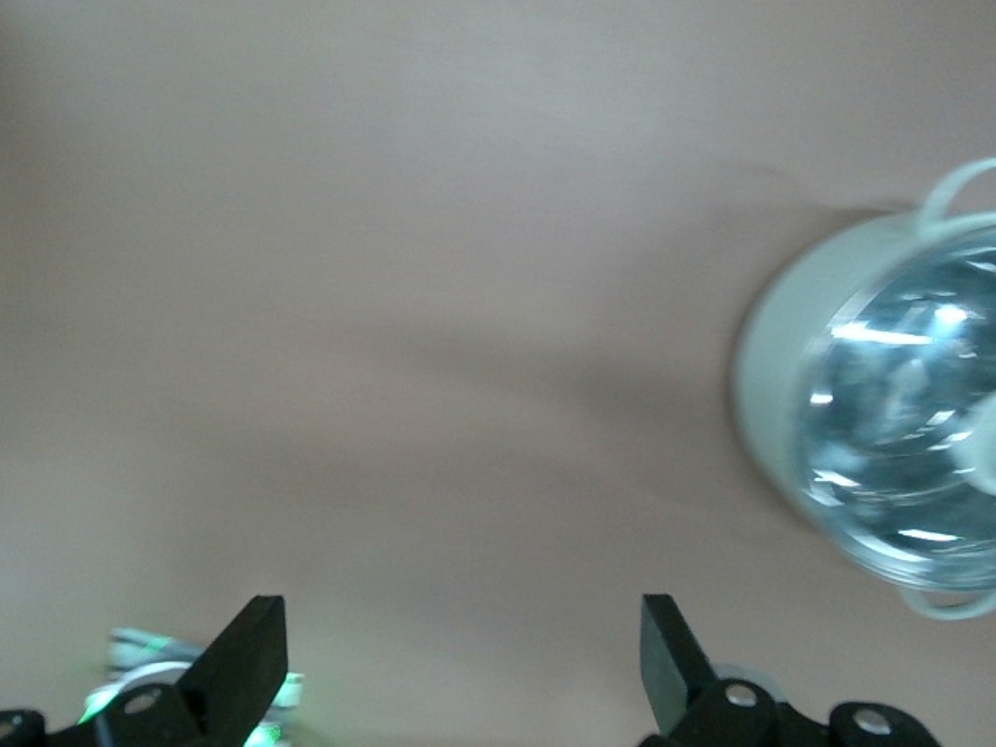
<question>What's the lateral misalignment of the pot at (886, 422) relative to the jaws, in meters? Round it.</question>
<answer>0.31 m right</answer>
<question>How far is the pot at (886, 422) in front of your fingers, counting only the direction they point, in meters? Round it.</question>
<answer>0.30 m</answer>
